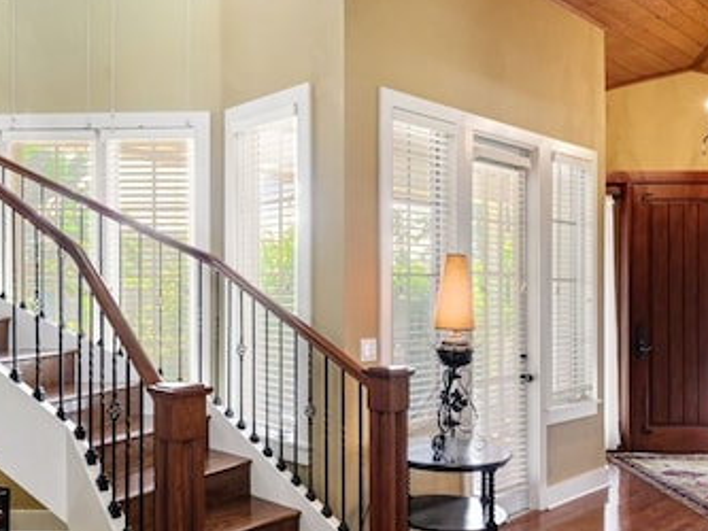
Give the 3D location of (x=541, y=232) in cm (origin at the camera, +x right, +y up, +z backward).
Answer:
(121, 21, -490)

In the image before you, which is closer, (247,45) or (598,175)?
(247,45)

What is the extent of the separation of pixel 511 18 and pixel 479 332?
192 cm

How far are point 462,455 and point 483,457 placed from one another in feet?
0.31

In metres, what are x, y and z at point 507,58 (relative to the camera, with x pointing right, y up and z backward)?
(0.92, 1.25, -4.64)

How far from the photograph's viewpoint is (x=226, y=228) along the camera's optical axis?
4.31 metres

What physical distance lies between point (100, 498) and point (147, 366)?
0.60m

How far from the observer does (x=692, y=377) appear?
6865mm

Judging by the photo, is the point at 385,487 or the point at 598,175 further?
the point at 598,175

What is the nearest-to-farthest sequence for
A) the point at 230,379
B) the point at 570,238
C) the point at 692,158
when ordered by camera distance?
the point at 230,379, the point at 570,238, the point at 692,158

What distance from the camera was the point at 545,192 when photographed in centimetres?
496

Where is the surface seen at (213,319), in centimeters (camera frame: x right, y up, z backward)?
(-83, -32, -437)

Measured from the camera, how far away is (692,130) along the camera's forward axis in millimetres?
6989

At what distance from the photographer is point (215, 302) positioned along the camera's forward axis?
4349 millimetres

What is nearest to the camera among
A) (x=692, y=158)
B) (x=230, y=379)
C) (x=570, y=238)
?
(x=230, y=379)

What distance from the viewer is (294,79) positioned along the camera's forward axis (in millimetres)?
3895

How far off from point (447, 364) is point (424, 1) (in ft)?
6.34

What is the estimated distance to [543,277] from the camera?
4.88 meters

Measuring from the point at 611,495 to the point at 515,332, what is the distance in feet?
5.03

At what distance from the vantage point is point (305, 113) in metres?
3.76

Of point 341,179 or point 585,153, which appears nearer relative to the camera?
point 341,179

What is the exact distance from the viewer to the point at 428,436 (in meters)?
4.02

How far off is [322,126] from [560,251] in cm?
218
